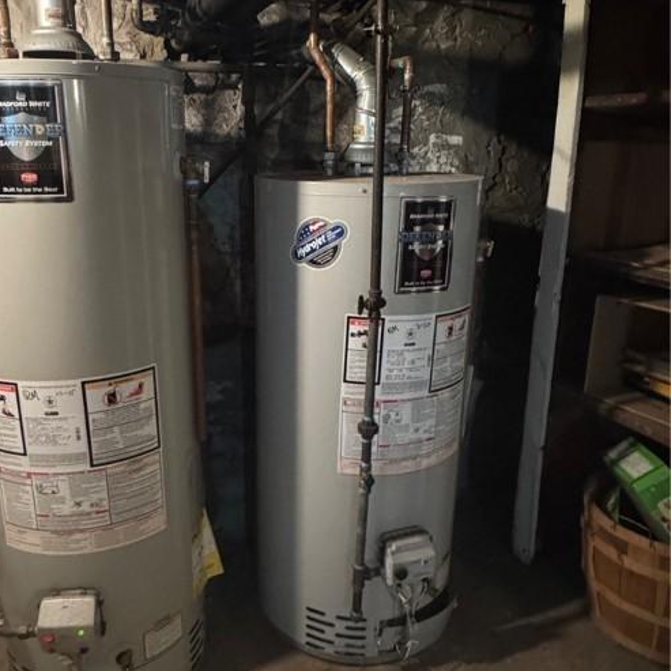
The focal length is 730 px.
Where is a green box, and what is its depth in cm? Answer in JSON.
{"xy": [644, 483], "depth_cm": 177.8}
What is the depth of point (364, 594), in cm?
169.6
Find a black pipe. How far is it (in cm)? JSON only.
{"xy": [374, 272], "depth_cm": 145.8}
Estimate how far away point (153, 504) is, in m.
1.517
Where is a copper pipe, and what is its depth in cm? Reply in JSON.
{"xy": [195, 308], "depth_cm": 156.0}
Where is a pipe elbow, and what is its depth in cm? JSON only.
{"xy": [362, 100], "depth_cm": 165.6}
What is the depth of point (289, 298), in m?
1.588
